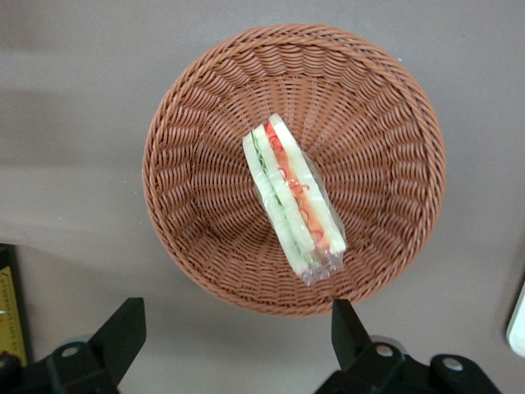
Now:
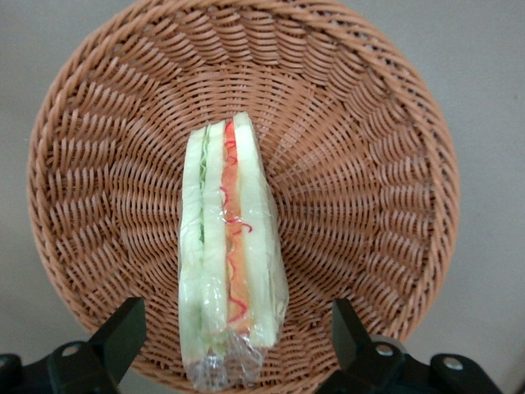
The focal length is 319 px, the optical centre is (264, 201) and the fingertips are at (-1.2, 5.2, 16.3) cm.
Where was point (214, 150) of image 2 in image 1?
[264, 146]
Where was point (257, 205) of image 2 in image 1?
[307, 172]
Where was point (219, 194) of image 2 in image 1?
[279, 172]
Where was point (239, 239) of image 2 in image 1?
[303, 195]
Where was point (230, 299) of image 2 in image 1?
[311, 231]
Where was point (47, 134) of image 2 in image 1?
[156, 147]
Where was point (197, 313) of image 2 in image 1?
[294, 245]
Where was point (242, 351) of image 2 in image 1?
[329, 257]
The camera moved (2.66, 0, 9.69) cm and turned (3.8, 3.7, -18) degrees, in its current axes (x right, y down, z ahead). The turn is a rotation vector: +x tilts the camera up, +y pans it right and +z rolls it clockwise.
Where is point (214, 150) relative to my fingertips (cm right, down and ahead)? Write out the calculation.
Match in image 1: (264, 146)
Lens distortion: small
With the camera's turn undone = (264, 146) rotated by (-3.8, -3.7, 18) degrees = (257, 167)
Shift in x = 257 - 214 = 43 px
Pixels from centre = 257 - 264 = -7 px
Depth = (focal length * move right - pixels from centre * move ahead) / shift = (319 * 2.66 - (-7) * 9.69) / 43 = (848.54 - (-67.83)) / 43 = 916.37 / 43 = 21.3 cm
Right of the camera = (x - centre x) * depth / focal length = (214 - 264) * 21.3 / 319 = -3.3 cm
Down from the camera = (y - centre y) * depth / focal length = (150 - 201) * 21.3 / 319 = -3.4 cm
From the fingertips = (right, down, depth) - fingertips = (-3.3, -3.4, 21.3) - (-1.2, 5.2, 16.3) = (-2.1, -8.6, 5.0) cm
Between the fingers? no
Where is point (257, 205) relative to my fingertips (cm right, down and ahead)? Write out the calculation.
Match in image 1: (307, 172)
Lens distortion: small
With the camera's turn undone = (307, 172) rotated by (-3.8, -3.7, 18) degrees = (290, 204)
Shift in x = 290 - 257 = 33 px
Pixels from centre = 290 - 264 = 26 px
Depth = (focal length * move right - pixels from centre * move ahead) / shift = (319 * 2.66 - 26 * 9.69) / 33 = (848.54 - 251.94) / 33 = 596.6 / 33 = 18.1 cm
Right of the camera = (x - centre x) * depth / focal length = (257 - 264) * 18.1 / 319 = -0.4 cm
Down from the camera = (y - centre y) * depth / focal length = (205 - 201) * 18.1 / 319 = 0.2 cm
From the fingertips = (right, down, depth) - fingertips = (-0.4, 0.2, 18.1) - (-1.2, 5.2, 16.3) = (0.8, -5.0, 1.8) cm
Between the fingers? no
